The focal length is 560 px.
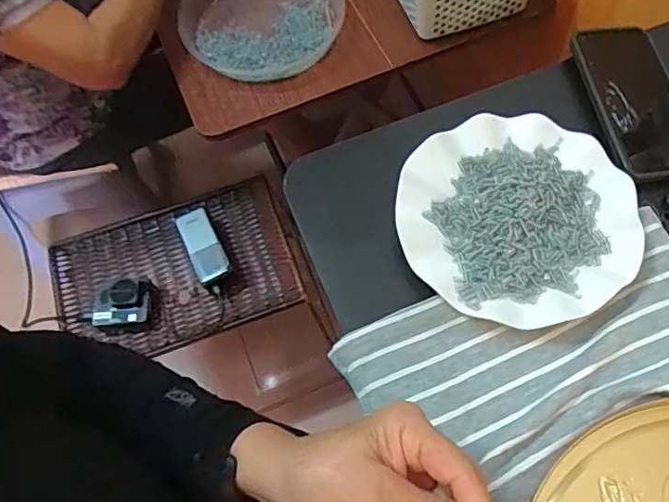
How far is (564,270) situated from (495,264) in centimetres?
5.3

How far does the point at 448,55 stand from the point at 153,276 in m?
0.61

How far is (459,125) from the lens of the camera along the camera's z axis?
1.509ft

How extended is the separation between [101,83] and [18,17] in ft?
0.37

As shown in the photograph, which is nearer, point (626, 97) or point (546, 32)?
point (626, 97)

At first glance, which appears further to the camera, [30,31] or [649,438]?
[30,31]

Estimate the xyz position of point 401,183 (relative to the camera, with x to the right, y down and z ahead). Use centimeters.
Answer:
(5.5, -5.4, 44.3)

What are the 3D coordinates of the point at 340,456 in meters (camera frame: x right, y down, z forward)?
(0.005, 0.110, 0.301)

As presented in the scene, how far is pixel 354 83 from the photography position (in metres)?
0.81

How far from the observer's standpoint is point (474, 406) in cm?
38.5

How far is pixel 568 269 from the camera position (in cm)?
40.4

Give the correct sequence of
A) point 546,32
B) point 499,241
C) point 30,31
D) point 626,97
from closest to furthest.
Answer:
point 499,241, point 626,97, point 30,31, point 546,32

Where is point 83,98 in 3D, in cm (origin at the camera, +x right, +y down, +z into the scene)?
(-40.1, -24.9, 96.7)

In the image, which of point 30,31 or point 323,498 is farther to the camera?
point 30,31

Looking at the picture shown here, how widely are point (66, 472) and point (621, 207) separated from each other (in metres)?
0.44

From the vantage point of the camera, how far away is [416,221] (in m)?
0.43

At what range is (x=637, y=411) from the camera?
14.29 inches

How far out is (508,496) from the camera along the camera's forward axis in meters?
0.36

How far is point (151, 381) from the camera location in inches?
16.46

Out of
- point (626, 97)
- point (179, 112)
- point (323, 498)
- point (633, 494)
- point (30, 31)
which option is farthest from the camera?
point (179, 112)

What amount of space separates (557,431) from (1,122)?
3.020 ft

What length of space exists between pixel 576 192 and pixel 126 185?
0.92 metres

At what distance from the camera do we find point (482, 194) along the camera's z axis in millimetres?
440
